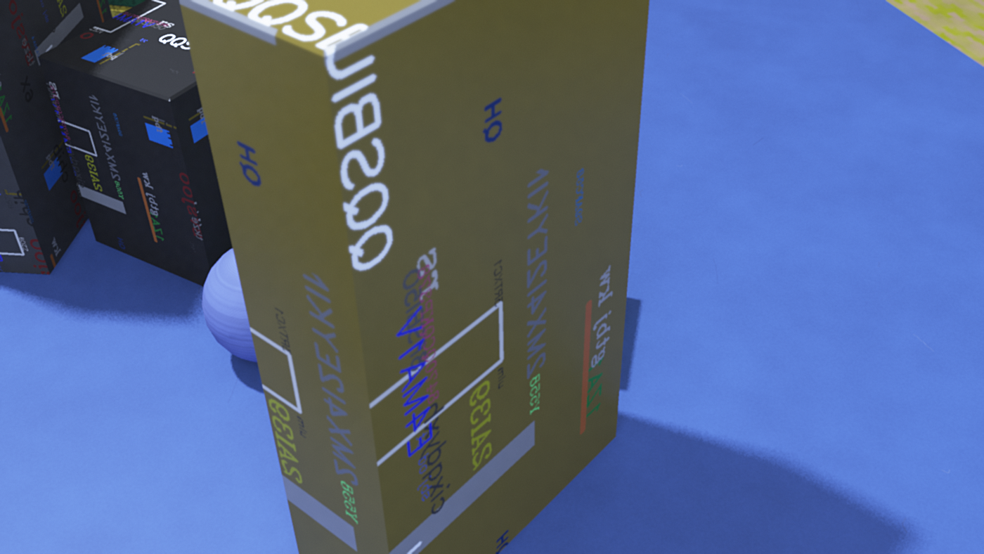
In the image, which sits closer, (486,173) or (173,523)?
(486,173)

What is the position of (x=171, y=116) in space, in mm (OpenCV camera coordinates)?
(-101, -50, 337)

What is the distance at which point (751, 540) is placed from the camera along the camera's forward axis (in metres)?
0.294

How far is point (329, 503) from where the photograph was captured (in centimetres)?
25.2

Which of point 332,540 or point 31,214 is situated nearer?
point 332,540

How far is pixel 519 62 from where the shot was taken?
0.207 metres

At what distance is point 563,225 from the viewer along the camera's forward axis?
0.808 ft

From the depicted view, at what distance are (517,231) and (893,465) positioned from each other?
0.504ft

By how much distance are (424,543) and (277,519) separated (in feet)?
0.213

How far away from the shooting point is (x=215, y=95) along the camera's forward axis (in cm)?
19.3

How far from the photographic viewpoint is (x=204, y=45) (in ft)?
0.615

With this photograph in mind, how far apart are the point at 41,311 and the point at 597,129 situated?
23.1 centimetres

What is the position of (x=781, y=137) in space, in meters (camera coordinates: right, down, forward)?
(0.123, -0.059, 0.455)

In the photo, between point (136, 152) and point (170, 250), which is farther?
point (170, 250)

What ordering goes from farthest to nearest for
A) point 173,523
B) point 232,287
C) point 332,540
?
1. point 232,287
2. point 173,523
3. point 332,540

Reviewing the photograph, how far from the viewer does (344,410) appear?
0.731ft

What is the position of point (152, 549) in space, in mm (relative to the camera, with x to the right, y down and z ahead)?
(-94, 75, 296)

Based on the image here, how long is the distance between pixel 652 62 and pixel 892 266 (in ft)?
0.561

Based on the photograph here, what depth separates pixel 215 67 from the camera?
7.43 inches

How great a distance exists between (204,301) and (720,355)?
0.167 meters

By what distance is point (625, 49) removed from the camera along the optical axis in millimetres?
236

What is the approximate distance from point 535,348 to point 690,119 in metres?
0.238

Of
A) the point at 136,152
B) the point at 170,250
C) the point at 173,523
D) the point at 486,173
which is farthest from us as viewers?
the point at 170,250
